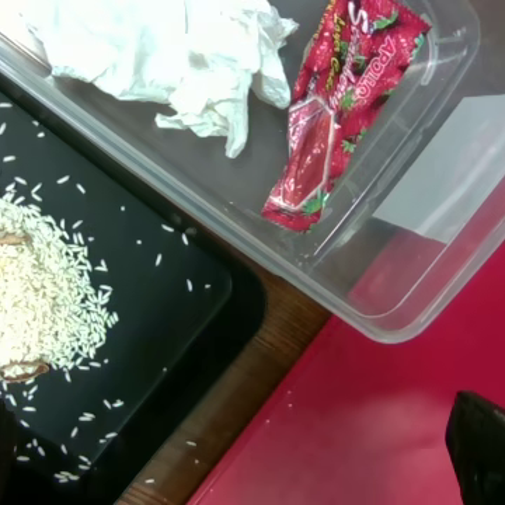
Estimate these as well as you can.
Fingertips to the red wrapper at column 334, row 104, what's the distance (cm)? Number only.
18.8

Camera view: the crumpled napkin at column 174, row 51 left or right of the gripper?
left

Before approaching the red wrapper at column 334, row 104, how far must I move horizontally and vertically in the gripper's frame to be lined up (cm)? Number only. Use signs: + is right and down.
(5.6, -3.7)

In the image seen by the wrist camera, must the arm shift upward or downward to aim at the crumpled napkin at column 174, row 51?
up

